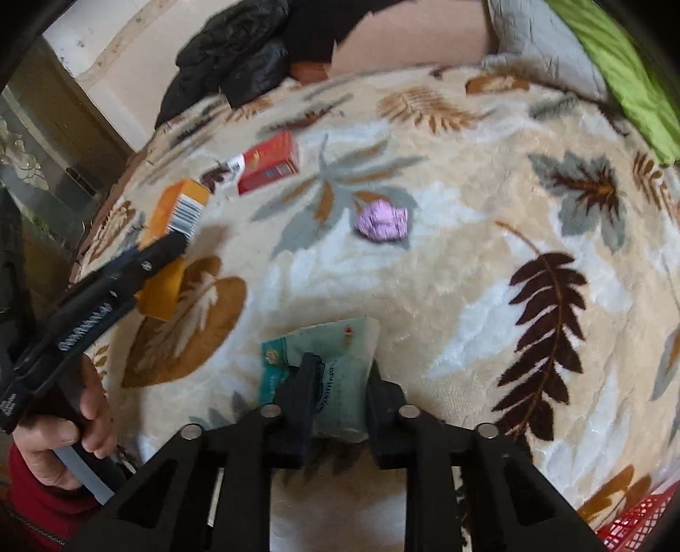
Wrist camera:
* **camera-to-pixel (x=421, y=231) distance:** 7 inches
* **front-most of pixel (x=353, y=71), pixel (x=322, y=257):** pixel (x=322, y=257)
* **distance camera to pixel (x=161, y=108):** 21 inches
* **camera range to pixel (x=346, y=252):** 7 inches
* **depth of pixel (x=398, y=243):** 7 inches
